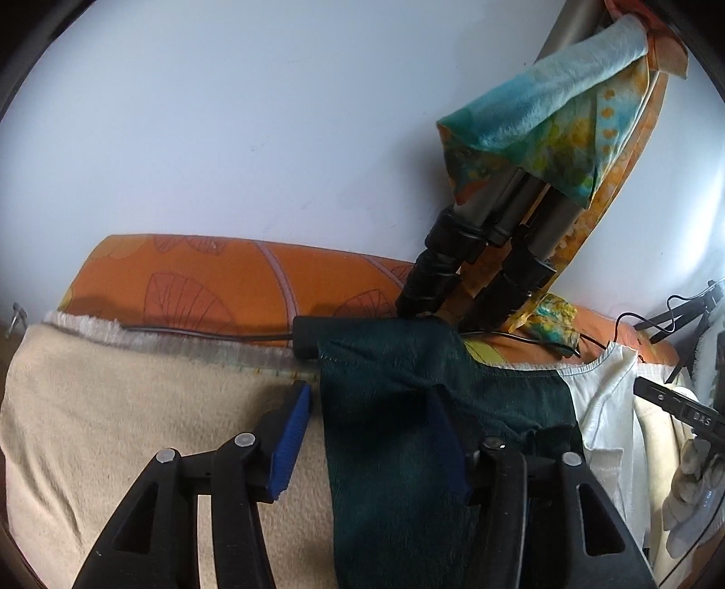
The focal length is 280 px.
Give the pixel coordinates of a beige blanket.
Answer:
(135, 430)

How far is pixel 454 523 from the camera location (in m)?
0.089

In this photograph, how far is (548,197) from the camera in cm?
10.6

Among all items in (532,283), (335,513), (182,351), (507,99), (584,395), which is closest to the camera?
(507,99)

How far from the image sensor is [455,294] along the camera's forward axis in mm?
183

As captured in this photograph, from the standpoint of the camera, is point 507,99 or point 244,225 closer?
point 507,99

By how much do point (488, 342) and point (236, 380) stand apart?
0.504ft

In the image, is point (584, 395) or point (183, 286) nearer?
point (183, 286)

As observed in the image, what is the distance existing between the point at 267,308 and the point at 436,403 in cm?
10.1

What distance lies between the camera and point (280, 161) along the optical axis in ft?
0.460

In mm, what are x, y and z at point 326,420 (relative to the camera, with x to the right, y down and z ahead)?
(-17, 47, 113)

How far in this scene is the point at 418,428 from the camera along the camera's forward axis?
0.374 ft

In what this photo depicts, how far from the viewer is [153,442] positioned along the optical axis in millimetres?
84

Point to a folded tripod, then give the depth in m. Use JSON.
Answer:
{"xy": [455, 233], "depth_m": 0.127}

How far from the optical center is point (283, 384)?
11.9 cm

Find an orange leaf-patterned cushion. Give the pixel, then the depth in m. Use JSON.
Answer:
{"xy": [226, 281], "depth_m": 0.153}

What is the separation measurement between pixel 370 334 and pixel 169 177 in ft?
0.544

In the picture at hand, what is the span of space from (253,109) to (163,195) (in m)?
0.091

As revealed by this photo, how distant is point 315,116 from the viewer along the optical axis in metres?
0.121

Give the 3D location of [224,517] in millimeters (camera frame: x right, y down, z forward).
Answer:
(-33, 48, 45)
